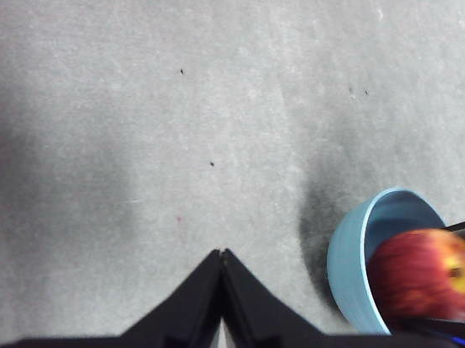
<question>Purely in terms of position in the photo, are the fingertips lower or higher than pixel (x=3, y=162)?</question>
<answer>In the photo, the fingertips appear lower than pixel (x=3, y=162).</answer>
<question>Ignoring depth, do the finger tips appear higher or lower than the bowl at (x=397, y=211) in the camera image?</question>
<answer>The finger tips are lower in the camera image.</answer>
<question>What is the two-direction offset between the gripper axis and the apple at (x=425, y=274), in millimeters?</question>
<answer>You'd move 131 millimeters to the right and 70 millimeters down.</answer>
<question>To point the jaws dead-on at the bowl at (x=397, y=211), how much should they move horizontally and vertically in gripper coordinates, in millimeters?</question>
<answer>The sideways and vertical offset from the gripper's axis to the bowl at (x=397, y=211) is 142 millimeters to the right and 59 millimeters down.</answer>
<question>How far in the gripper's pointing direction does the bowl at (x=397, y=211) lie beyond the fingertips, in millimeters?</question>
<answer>About 180 millimeters along the axis.</answer>
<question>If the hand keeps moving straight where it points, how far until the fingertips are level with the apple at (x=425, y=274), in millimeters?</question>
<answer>Around 107 millimeters forward.</answer>
